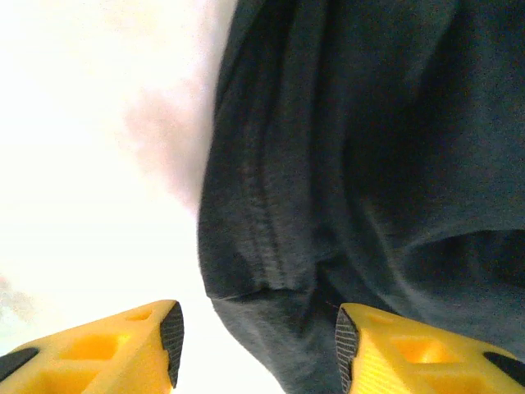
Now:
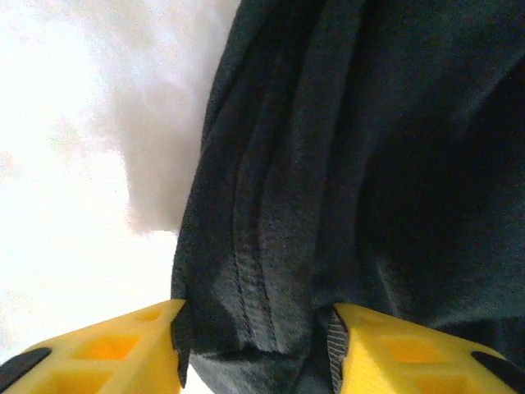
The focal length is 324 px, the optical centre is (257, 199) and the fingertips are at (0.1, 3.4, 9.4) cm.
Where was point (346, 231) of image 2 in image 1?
[336, 177]
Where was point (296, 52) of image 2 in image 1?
[279, 40]
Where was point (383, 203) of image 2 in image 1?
[362, 152]
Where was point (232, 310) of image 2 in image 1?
[247, 255]
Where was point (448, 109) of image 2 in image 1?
[403, 74]
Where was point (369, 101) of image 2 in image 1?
[338, 70]
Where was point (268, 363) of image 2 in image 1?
[280, 299]
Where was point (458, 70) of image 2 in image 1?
[403, 40]
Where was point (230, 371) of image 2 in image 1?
[250, 313]
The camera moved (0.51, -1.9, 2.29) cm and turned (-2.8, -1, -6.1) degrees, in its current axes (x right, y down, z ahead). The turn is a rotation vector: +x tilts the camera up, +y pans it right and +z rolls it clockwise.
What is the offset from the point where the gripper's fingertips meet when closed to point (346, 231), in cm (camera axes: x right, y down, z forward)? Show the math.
In image 1: (336, 177)
Lens distortion: small
Corrected for the turn = (336, 177) rotated by (2.8, 1, 6.1) degrees = (345, 170)
Shift in y = 170 - 231 = -61 px
Pixels from centre = 170 - 199 = -29 px
Depth = (focal length · move down - pixels from centre · move ahead) / shift = (324 · (-1.9) - (-29) · 2.29) / (-61) = (-615.6 - (-66.41)) / (-61) = -549.19 / (-61) = 9.0 cm
Right of the camera = (x - centre x) · depth / focal length = (346 - 257) · 9.0 / 324 = 2.5 cm
Down from the camera = (y - centre y) · depth / focal length = (231 - 199) · 9.0 / 324 = 0.9 cm
Offset = (right, down, depth) - fingertips = (2.5, 0.9, 9.0) - (0.1, 3.4, 9.4) = (2.4, -2.5, -0.4) cm
Between the fingers? no
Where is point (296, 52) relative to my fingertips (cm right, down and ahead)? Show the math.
In image 1: (279, 40)
Lens distortion: small
Corrected for the turn = (279, 40) rotated by (2.8, 1, 6.1) degrees = (303, 23)
Shift in y = 23 - 52 = -29 px
Pixels from centre = 23 - 199 = -176 px
Depth = (focal length · move down - pixels from centre · move ahead) / shift = (324 · (-1.9) - (-176) · 2.29) / (-29) = (-615.6 - (-403.04)) / (-29) = -212.56 / (-29) = 7.3 cm
Right of the camera = (x - centre x) · depth / focal length = (296 - 257) · 7.3 / 324 = 0.9 cm
Down from the camera = (y - centre y) · depth / focal length = (52 - 199) · 7.3 / 324 = -3.3 cm
Offset = (right, down, depth) - fingertips = (0.9, -3.3, 7.3) - (0.1, 3.4, 9.4) = (0.8, -6.7, -2.1) cm
Between the fingers? no
